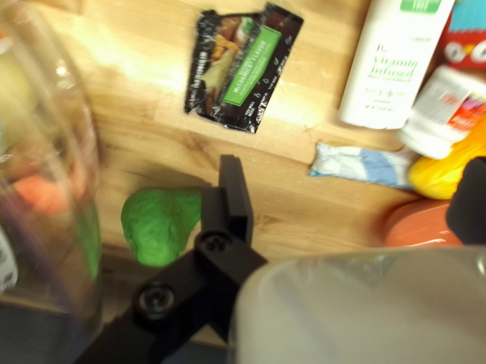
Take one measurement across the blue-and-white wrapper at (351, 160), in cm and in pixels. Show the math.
True size: about 8.6 cm
Edges: (316, 156), (407, 168)
Size in pixels = sqrt((407 - 316)^2 + (168 - 156)^2) = 92 px
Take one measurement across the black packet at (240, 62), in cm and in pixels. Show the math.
True size: about 7.7 cm
Edges: (196, 43), (278, 78)
Size in pixels = sqrt((278 - 196)^2 + (78 - 43)^2) = 89 px
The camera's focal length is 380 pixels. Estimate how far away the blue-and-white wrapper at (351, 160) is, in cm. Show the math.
Depth = focal length * true size / size in pixels = 380 * 8.6 / 92 = 35.5 cm
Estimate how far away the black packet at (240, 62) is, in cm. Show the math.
Depth = focal length * true size / size in pixels = 380 * 7.7 / 89 = 32.9 cm
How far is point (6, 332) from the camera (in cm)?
48.0
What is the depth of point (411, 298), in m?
0.068
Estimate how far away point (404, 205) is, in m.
0.397
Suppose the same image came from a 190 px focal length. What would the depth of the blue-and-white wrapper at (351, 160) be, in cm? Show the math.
Depth = focal length * true size / size in pixels = 190 * 8.6 / 92 = 17.8 cm
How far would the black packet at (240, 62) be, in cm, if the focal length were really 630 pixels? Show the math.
Depth = focal length * true size / size in pixels = 630 * 7.7 / 89 = 54.5 cm
